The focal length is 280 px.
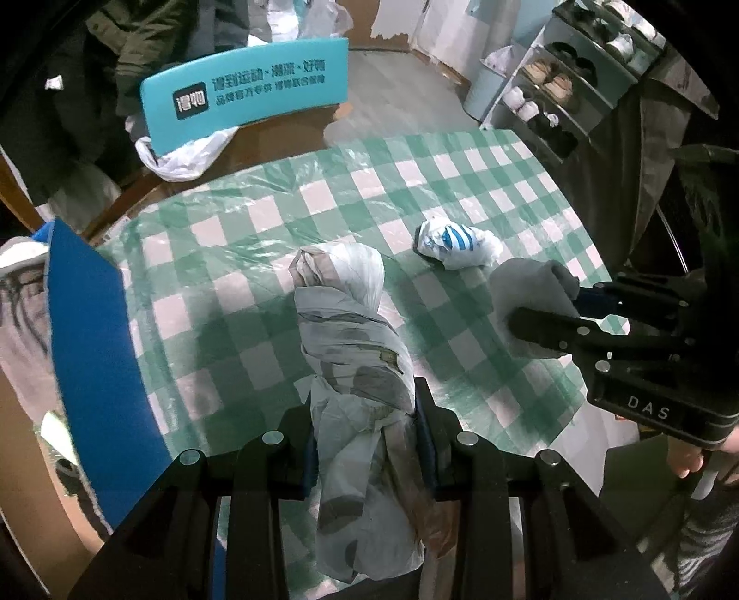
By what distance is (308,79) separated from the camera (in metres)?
0.343

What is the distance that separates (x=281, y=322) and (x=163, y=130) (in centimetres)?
36.1

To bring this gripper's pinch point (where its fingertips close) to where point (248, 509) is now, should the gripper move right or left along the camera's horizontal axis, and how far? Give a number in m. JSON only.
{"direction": "left", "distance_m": 0.027}

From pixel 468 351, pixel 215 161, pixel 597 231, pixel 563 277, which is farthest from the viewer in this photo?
pixel 597 231

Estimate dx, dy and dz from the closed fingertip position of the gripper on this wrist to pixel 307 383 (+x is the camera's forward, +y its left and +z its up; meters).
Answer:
(0.089, 0.049, -0.023)

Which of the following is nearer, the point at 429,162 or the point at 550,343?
the point at 550,343

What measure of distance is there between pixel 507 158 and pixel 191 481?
497 millimetres

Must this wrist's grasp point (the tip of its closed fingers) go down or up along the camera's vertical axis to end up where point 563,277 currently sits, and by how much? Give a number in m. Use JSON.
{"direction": "up", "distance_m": 0.053}

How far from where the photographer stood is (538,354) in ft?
0.462

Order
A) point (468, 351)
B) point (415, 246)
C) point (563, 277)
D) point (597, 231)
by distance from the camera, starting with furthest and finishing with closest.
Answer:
point (597, 231)
point (415, 246)
point (468, 351)
point (563, 277)

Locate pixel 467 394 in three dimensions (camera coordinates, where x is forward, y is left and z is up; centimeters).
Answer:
(24.7, -9.3, -7.8)

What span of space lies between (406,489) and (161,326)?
8.70 inches

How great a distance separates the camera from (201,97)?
270 millimetres

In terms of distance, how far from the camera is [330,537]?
0.216 feet

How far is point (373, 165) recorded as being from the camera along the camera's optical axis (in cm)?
29.3

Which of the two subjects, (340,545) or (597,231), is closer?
(340,545)

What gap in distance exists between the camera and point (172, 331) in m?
0.193

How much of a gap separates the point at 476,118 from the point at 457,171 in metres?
1.045

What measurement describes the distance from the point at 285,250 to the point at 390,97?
3.662ft

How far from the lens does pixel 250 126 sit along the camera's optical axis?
365 mm

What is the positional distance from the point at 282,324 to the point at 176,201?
0.557 ft

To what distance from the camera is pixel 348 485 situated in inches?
2.91

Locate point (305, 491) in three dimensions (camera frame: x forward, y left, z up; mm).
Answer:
(66, 17, -51)

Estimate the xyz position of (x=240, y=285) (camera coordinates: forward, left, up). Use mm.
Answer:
(228, 111, 23)

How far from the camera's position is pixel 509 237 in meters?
0.326

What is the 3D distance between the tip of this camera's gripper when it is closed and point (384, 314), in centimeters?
13.4
